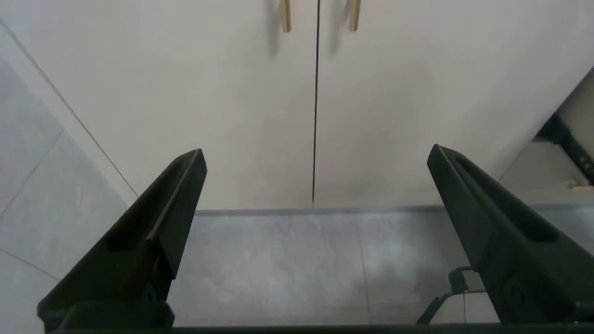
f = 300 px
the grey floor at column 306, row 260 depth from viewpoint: 27.7 in
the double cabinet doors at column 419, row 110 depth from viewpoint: 18.2 in
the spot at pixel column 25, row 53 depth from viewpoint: 15.9 in
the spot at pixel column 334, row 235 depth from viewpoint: 29.1 in
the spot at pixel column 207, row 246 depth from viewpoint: 28.6 in
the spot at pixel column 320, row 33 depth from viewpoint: 14.7 in
